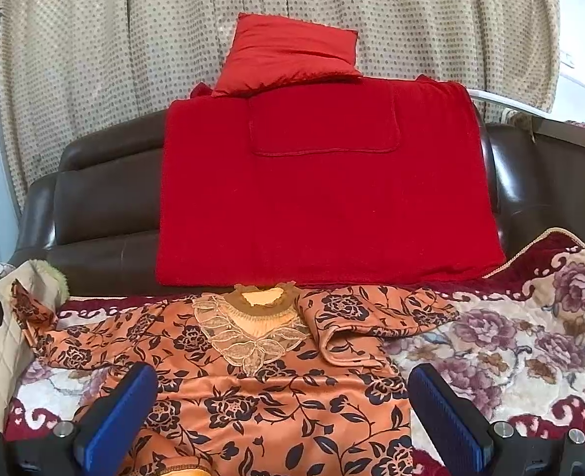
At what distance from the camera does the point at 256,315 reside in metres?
0.537

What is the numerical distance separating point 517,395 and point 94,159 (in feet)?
3.944

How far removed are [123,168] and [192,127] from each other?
0.241m

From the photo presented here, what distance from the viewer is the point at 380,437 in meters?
0.286

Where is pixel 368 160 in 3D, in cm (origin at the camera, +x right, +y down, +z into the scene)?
(18.8, -19.4, 72.5)

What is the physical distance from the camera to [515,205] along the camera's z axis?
766mm

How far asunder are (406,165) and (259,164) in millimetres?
372

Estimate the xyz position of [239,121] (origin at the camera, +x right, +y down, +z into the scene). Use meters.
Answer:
(-0.139, -0.319, 0.778)

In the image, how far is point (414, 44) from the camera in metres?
0.902

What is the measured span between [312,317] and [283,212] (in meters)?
0.334

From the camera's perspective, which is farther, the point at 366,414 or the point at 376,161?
the point at 376,161

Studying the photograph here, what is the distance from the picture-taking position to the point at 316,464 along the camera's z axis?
0.263 metres

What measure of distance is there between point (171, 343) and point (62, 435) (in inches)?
18.11

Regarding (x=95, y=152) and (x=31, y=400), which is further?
(x=95, y=152)

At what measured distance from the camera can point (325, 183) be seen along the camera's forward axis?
0.722 m

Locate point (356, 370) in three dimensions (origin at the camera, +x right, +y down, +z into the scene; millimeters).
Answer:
(90, 180, 383)

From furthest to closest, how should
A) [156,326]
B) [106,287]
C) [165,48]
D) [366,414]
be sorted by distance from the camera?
[165,48] > [106,287] > [156,326] > [366,414]

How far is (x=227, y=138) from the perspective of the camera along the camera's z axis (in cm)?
76.5

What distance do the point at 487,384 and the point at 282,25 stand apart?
1.105 metres

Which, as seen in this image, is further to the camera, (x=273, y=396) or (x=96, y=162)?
(x=96, y=162)

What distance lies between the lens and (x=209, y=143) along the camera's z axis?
0.761 m

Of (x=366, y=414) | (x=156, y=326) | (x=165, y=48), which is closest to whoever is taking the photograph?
(x=366, y=414)

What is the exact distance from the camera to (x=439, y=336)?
468 millimetres
